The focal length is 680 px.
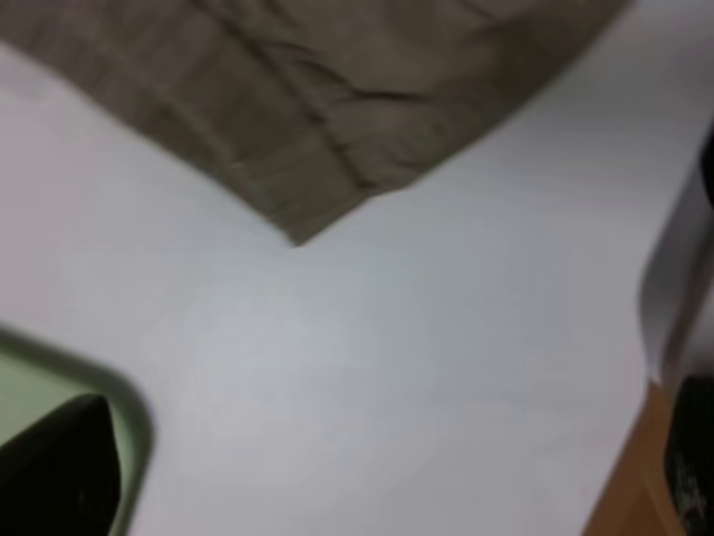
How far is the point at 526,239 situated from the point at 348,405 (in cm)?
11.1

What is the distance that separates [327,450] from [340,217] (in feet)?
0.363

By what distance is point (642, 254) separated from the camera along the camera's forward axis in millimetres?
287

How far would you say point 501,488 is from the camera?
311mm

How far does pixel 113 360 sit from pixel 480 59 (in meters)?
0.219

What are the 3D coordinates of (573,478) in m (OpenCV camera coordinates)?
(0.097, 0.095, 0.305)

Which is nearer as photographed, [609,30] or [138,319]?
[609,30]

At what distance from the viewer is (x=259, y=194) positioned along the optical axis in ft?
0.960

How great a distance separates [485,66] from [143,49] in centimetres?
14.4

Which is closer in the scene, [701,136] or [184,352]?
[701,136]

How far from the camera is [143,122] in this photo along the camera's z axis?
0.297 meters

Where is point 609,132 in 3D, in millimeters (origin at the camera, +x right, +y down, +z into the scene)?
(105, -55, 282)

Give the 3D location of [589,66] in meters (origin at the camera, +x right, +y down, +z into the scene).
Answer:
(0.096, -0.081, 0.280)

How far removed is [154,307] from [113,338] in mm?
27

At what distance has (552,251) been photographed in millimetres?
292

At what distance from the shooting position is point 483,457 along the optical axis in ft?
1.017

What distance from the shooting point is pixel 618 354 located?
29.4cm

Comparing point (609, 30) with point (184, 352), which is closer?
point (609, 30)

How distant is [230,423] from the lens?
326 millimetres

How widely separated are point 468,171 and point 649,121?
0.075 meters

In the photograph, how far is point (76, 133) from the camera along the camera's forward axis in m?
0.317
